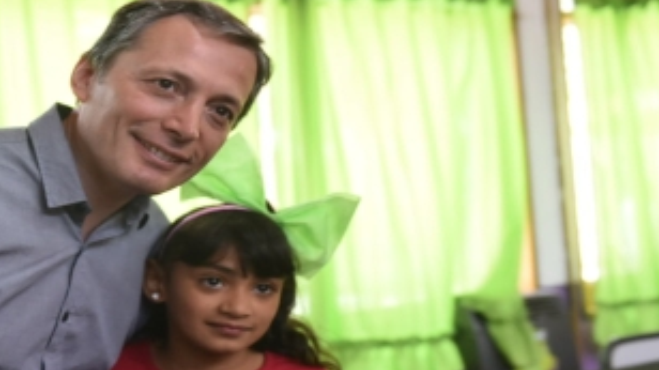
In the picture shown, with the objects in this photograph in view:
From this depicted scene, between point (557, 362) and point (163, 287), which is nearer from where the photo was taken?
point (163, 287)

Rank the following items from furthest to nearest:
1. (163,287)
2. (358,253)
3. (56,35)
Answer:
(358,253)
(56,35)
(163,287)

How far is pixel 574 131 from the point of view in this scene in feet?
13.6

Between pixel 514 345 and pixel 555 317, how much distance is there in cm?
30

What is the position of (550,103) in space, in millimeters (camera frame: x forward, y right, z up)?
(4064, 875, 325)

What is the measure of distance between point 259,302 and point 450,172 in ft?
7.39

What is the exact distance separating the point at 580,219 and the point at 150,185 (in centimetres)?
323

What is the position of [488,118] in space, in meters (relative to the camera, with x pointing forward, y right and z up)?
(3.80, 0.59, 0.25)

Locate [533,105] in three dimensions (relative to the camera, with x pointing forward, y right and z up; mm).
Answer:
(4008, 798, 313)

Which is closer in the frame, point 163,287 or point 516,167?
point 163,287

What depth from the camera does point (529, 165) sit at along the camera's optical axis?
13.0 ft

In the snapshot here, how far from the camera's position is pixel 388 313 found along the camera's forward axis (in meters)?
3.46

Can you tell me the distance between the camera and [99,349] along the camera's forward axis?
124 cm

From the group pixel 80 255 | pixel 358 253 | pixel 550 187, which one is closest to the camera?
pixel 80 255

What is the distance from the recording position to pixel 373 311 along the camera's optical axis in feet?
11.2

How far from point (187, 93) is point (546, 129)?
3.05 meters

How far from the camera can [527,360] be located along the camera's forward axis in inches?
141

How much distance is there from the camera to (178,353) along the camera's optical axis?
1.51 metres

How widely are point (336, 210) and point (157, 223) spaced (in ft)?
1.05

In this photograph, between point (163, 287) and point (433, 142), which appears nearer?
point (163, 287)

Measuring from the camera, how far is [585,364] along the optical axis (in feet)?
13.6

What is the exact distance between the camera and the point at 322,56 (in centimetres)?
337

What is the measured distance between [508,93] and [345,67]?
756 millimetres
